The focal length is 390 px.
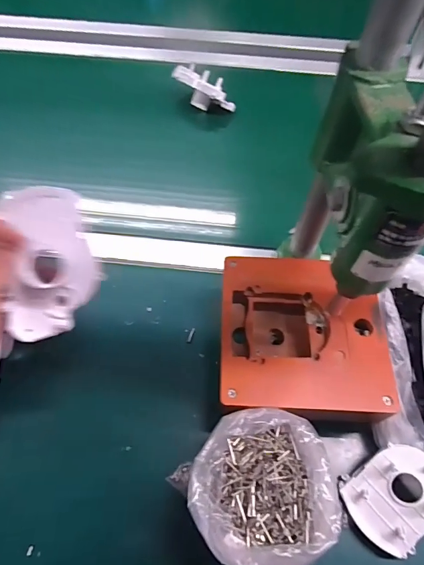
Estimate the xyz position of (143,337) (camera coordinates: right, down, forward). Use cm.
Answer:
(-7.5, 5.9, 42.4)

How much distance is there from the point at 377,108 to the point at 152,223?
0.32 m

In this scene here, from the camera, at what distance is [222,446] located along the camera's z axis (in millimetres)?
306

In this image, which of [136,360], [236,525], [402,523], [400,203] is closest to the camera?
[400,203]

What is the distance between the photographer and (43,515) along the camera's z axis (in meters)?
0.34

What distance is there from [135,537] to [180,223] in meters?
0.34

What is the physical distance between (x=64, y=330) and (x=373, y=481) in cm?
28.9

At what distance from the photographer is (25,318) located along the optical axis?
10.77 inches

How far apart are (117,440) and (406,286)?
360 millimetres

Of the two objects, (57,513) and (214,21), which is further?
(214,21)

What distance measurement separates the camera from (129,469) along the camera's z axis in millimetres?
375

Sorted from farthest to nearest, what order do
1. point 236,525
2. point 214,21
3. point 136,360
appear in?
point 214,21, point 136,360, point 236,525

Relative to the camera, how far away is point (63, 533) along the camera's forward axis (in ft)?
1.12

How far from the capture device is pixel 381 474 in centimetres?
34.1

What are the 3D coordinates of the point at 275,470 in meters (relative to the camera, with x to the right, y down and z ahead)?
(0.049, 0.146, 0.305)

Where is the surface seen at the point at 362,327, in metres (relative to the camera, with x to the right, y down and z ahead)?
(0.141, 0.042, 0.369)

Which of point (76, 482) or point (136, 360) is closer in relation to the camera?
point (76, 482)

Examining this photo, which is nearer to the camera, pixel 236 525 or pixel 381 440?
pixel 236 525

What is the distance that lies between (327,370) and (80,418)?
0.24m

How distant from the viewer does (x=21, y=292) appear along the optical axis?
27.4cm

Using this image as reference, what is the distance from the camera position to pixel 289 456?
0.31 meters

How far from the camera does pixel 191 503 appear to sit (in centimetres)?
28.0
